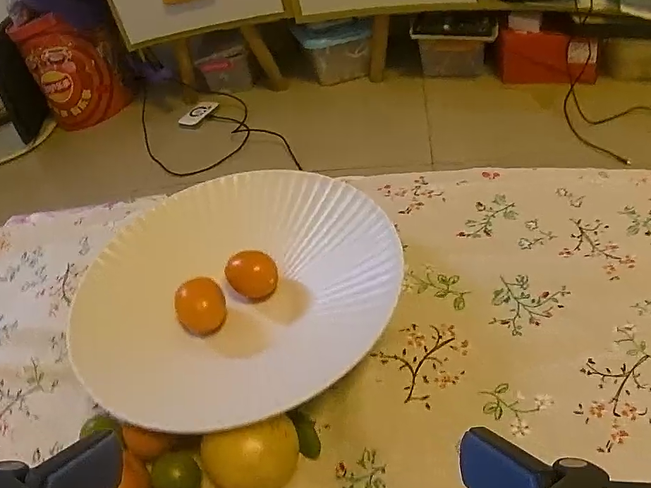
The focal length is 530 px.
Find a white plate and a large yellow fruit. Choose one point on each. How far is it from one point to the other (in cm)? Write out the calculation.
White plate: at (278, 352), depth ≈ 30.2 cm
Large yellow fruit: at (250, 460), depth ≈ 24.8 cm
Difference in the image plane ≈ 5.0 cm
Depth difference = 30.2 - 24.8 = 5.4 cm
Distance = √(difference in the image plane² + depth difference²) = √(5.0² + 5.4²) = 7.4 cm
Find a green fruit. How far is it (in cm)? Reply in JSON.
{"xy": [175, 473], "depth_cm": 26.3}
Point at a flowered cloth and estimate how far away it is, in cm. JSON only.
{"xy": [634, 324], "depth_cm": 26.9}
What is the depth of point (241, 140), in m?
1.042
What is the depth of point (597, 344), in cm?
26.8
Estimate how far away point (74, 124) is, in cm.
125.8
